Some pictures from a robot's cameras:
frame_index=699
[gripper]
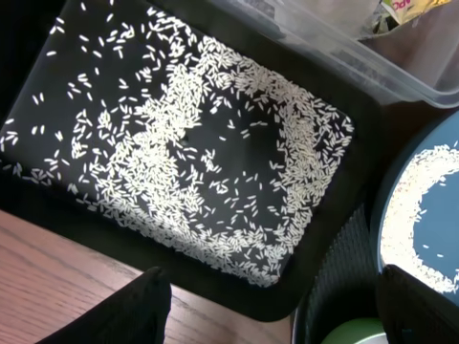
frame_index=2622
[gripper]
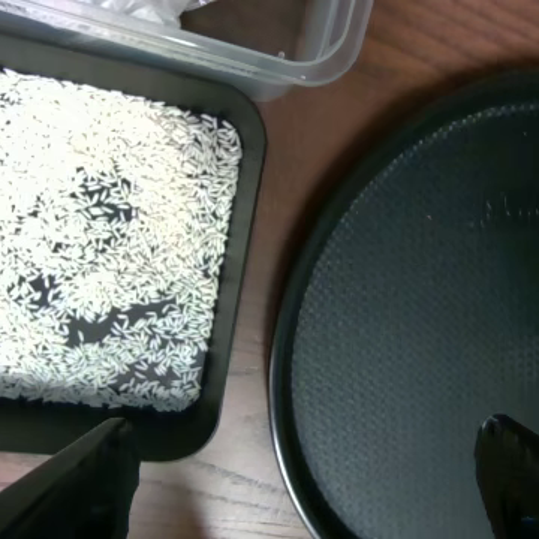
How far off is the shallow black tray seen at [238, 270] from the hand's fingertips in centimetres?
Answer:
Around 18.3 centimeters
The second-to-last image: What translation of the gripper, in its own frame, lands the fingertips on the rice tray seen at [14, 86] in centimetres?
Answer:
19.5 centimeters left / 2.9 centimeters up / 16.4 centimeters forward
